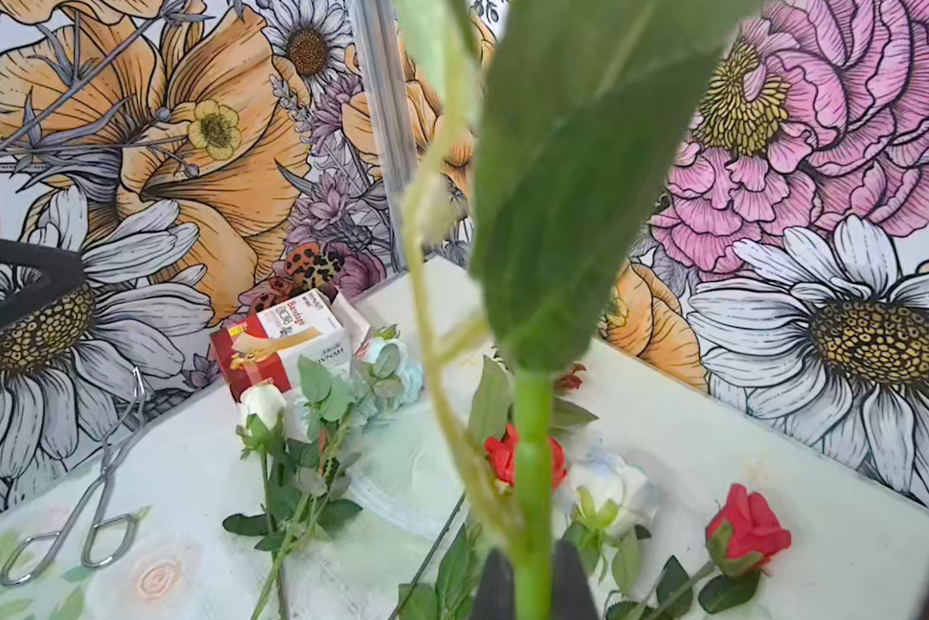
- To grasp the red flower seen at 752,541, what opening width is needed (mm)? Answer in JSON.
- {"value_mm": 57}
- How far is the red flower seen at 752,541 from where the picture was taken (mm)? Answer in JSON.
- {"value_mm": 451}
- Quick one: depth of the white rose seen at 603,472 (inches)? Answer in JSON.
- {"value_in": 19.1}
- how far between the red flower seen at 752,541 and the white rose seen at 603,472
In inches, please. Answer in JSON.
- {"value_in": 4.8}
